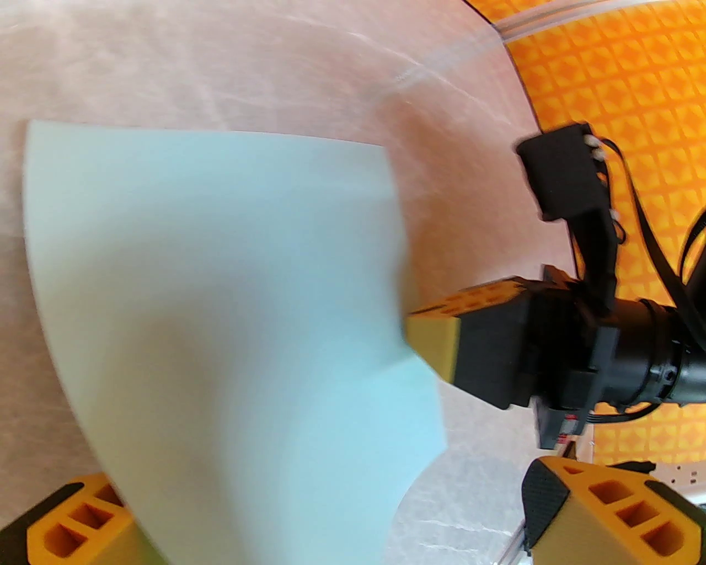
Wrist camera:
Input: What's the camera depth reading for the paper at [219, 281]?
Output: I'd say 5.3 in.
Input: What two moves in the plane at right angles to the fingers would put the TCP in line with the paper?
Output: Translate 1.7 in to the left and 1.0 in up.
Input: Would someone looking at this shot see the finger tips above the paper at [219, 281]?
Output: No.
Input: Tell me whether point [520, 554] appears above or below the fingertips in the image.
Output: Point [520, 554] appears below the fingertips in the image.
